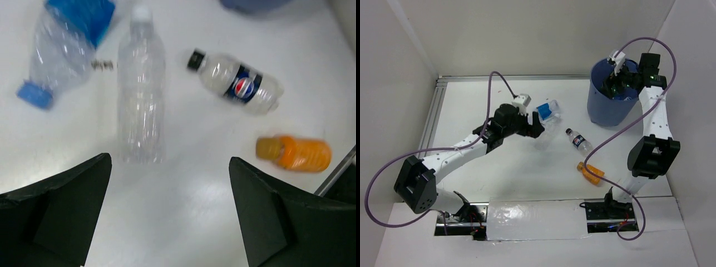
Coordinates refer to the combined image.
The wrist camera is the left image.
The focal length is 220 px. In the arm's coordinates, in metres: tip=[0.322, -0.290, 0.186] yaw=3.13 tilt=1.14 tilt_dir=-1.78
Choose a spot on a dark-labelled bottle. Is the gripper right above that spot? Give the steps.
Dark-labelled bottle: at (239, 84)
Going straight down, the gripper lands at: (127, 171)
Offset right in the picture ~ 0.150 m
Offset up in the picture ~ 0.129 m
Picture right, in the arm's axes = (cos(yaw), sin(yaw)) = (cos(3.13), sin(3.13)) = (-1.000, 0.012)
Picture up, in the arm's axes = (-sin(yaw), cos(yaw)) = (-0.012, -1.000)
Move = offset right * picture right + offset up * picture up = 0.150 * (-1.000, 0.012) + 0.129 * (-0.012, -1.000) = (-0.152, -0.127) m
Goal = tip + move = (0.322, -0.290) + (-0.152, -0.127) = (0.170, -0.417) m
Distance to move = sqrt((-0.152)**2 + (-0.127)**2) = 0.198 m
Lined up (within 0.02 m)? 0.198 >= 0.02, so no
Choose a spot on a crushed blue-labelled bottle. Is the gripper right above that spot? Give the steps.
Crushed blue-labelled bottle: at (64, 42)
Going straight down, the gripper lands at: (127, 171)
Offset right in the picture ~ -0.090 m
Offset up in the picture ~ 0.145 m
Picture right, in the arm's axes = (cos(yaw), sin(yaw)) = (cos(3.13), sin(3.13)) = (-1.000, 0.012)
Picture up, in the arm's axes = (-sin(yaw), cos(yaw)) = (-0.012, -1.000)
Move = offset right * picture right + offset up * picture up = -0.090 * (-1.000, 0.012) + 0.145 * (-0.012, -1.000) = (0.088, -0.146) m
Goal = tip + move = (0.322, -0.290) + (0.088, -0.146) = (0.410, -0.436) m
Distance to move = sqrt(0.088**2 + (-0.146)**2) = 0.170 m
Lined up (within 0.02 m)? 0.170 >= 0.02, so no
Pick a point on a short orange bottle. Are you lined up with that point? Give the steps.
Short orange bottle: at (297, 154)
Going straight down, the gripper lands at: (127, 171)
Offset right in the picture ~ 0.263 m
Offset up in the picture ~ 0.030 m
Picture right, in the arm's axes = (cos(yaw), sin(yaw)) = (cos(3.13), sin(3.13)) = (-1.000, 0.012)
Picture up, in the arm's axes = (-sin(yaw), cos(yaw)) = (-0.012, -1.000)
Move = offset right * picture right + offset up * picture up = 0.263 * (-1.000, 0.012) + 0.030 * (-0.012, -1.000) = (-0.263, -0.027) m
Goal = tip + move = (0.322, -0.290) + (-0.263, -0.027) = (0.059, -0.317) m
Distance to move = sqrt((-0.263)**2 + (-0.027)**2) = 0.264 m
Lined up (within 0.02 m)? 0.264 >= 0.02, so no
